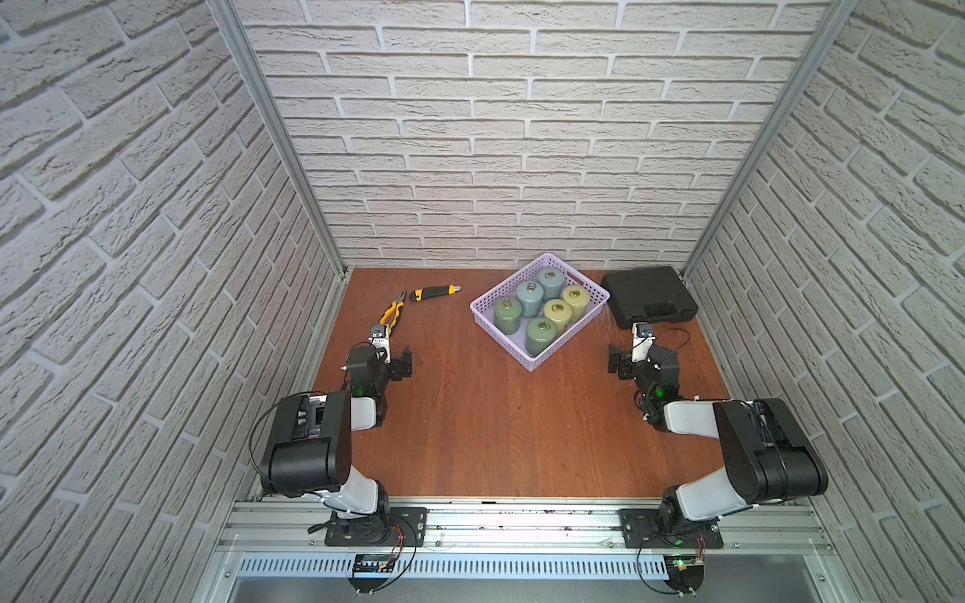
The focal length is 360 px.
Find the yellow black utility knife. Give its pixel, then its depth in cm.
(430, 291), 115.4 cm
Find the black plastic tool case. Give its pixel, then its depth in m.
(645, 295), 1.097 m
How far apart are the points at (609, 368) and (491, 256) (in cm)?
55.1
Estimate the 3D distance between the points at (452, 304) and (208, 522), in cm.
74.3
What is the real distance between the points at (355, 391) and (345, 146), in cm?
62.6
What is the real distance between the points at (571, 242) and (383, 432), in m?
0.79
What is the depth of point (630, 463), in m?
0.84
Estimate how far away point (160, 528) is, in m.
0.60
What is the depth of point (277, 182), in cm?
90.8
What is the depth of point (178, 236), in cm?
61.8
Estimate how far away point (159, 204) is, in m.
0.58
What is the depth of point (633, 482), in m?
0.82
